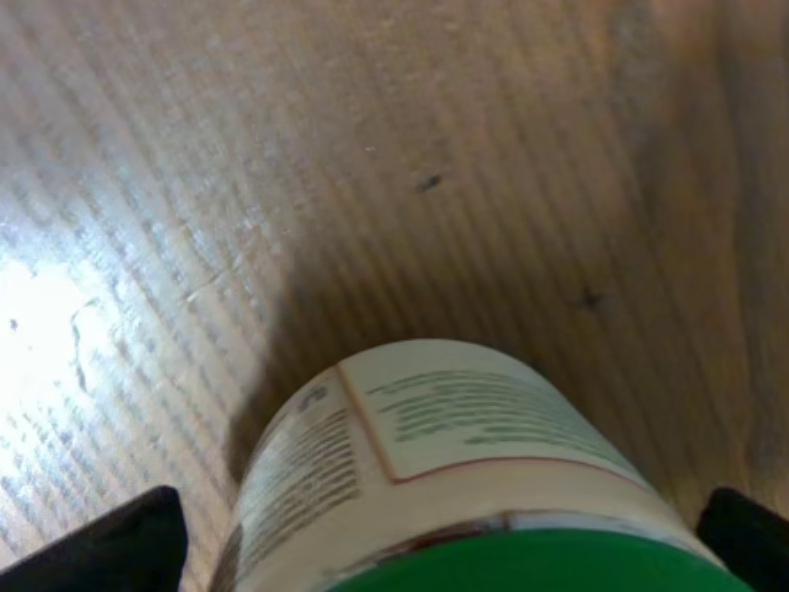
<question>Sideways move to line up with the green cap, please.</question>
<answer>Right by 1.0 cm.</answer>
